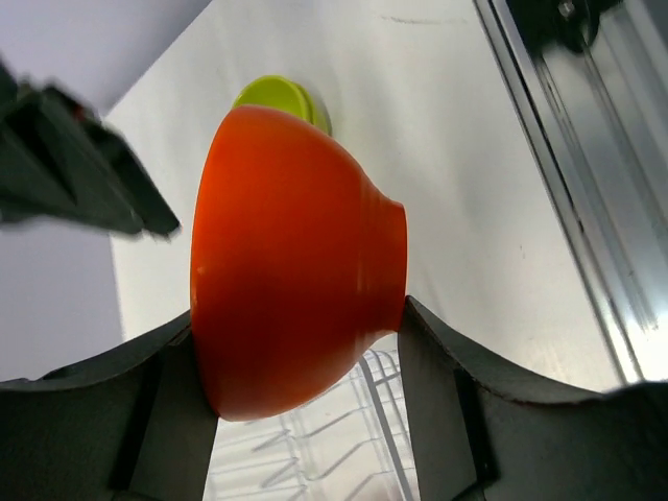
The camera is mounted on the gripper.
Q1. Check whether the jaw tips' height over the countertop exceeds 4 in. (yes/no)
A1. yes

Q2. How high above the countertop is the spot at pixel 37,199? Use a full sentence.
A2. Relative to the countertop, the height of the spot at pixel 37,199 is 11.5 in.

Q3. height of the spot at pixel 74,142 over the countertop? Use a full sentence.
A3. Measured up from the countertop, the spot at pixel 74,142 is at 11.2 in.

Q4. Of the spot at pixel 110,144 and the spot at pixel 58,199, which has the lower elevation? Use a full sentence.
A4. Of the spot at pixel 110,144 and the spot at pixel 58,199, the spot at pixel 110,144 is lower.

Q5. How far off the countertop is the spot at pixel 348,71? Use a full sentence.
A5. Relative to the countertop, the height of the spot at pixel 348,71 is 0.0 in.

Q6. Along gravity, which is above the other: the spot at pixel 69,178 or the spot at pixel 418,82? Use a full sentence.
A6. Of the spot at pixel 69,178 and the spot at pixel 418,82, the spot at pixel 69,178 is higher.

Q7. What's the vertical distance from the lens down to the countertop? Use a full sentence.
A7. The lens's height over the countertop is 14.5 in.

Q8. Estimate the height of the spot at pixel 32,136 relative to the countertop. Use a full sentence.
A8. The spot at pixel 32,136 is 11.7 in above the countertop.

